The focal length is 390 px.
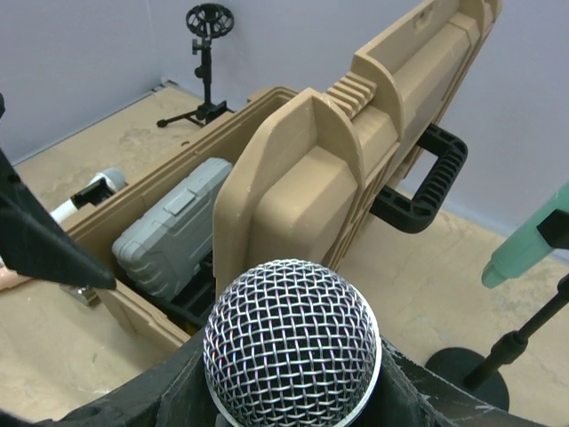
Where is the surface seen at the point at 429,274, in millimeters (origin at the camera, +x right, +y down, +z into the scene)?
(207, 86, 540)

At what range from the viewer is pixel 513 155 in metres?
0.561

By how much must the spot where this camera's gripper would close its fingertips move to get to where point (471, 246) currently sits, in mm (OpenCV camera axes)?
(281, 22, 426)

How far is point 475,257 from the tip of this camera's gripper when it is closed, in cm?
50.2

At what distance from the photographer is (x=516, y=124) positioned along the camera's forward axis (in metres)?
0.539

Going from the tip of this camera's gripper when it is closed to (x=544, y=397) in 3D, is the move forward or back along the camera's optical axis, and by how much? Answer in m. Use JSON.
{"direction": "back", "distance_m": 0.117}

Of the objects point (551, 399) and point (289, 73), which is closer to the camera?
point (551, 399)

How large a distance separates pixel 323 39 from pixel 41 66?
0.458m

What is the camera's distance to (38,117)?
2.168ft

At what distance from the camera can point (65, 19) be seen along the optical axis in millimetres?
636

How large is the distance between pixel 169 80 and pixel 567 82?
70.6 centimetres

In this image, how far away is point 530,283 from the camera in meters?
0.531

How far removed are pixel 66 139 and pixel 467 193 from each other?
2.278ft

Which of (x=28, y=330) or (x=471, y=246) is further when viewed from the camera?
(x=471, y=246)

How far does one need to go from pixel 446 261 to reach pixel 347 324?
0.511 metres

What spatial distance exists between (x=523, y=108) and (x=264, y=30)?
1.381ft

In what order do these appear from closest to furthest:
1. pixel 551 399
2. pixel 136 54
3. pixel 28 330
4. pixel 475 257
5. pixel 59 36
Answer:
pixel 551 399
pixel 28 330
pixel 475 257
pixel 59 36
pixel 136 54

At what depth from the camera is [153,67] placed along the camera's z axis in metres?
0.816

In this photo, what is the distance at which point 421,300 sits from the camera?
1.687 ft

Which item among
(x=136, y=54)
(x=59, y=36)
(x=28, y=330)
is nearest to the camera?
(x=28, y=330)

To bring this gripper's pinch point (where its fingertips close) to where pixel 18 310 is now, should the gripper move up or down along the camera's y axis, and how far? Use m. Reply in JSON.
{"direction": "down", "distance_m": 0.085}

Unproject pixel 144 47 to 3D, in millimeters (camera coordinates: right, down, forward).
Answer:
(-281, -333, 782)

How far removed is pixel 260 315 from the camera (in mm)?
92

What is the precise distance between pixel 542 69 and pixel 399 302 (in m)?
0.354

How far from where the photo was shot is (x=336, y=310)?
96 millimetres

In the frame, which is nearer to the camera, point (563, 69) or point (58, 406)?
point (58, 406)

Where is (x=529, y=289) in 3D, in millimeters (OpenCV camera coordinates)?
(342, 106, 524)
